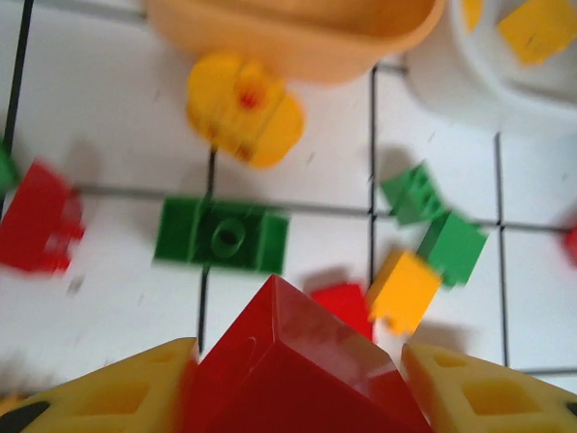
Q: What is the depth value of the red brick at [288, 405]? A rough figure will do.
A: Approximately 7 centimeters.
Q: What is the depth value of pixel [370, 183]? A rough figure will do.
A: Approximately 24 centimeters.
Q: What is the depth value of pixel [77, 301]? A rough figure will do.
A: Approximately 19 centimeters.
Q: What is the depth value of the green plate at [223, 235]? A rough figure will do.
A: Approximately 17 centimeters.
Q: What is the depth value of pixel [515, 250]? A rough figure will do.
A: Approximately 26 centimeters.
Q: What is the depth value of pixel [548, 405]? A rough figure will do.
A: Approximately 6 centimeters.
